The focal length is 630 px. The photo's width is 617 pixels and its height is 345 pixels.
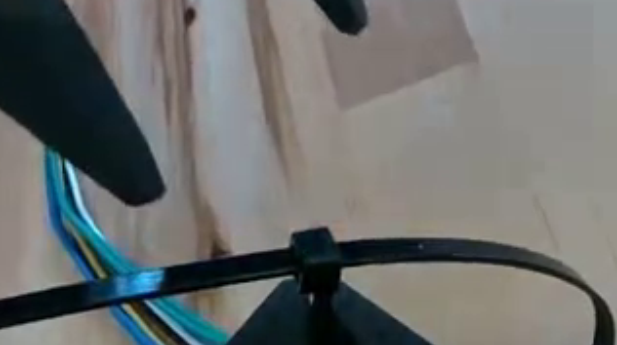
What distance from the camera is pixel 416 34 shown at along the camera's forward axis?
206mm

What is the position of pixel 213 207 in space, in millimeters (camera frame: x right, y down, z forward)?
(-32, 12, 209)

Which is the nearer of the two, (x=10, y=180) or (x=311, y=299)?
(x=311, y=299)

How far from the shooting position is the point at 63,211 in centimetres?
23.5

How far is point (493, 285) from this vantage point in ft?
0.537

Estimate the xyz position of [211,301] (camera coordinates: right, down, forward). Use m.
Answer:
(-0.030, 0.040, 0.193)

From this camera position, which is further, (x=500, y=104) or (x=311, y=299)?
(x=500, y=104)

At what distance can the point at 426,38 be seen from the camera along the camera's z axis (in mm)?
204

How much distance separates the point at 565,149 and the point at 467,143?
0.083 feet

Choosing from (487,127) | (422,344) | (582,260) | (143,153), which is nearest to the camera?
(422,344)

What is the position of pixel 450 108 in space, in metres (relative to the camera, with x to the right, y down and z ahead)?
(0.041, -0.019, 0.190)

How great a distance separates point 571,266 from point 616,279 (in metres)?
0.010

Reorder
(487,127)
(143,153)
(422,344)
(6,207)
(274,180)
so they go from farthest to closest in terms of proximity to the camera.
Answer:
(6,207) → (274,180) → (487,127) → (143,153) → (422,344)

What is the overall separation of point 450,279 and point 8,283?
6.50 inches

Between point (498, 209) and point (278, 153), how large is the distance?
0.072m

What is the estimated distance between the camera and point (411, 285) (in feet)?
0.564

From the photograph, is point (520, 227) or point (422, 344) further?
point (520, 227)

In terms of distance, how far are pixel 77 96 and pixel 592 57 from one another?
13.5 centimetres

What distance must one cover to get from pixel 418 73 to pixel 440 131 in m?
0.022

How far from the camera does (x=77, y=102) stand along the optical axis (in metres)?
0.131

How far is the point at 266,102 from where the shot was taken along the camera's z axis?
0.717ft

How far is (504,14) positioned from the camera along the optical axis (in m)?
0.196

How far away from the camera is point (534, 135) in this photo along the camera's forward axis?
0.176 meters
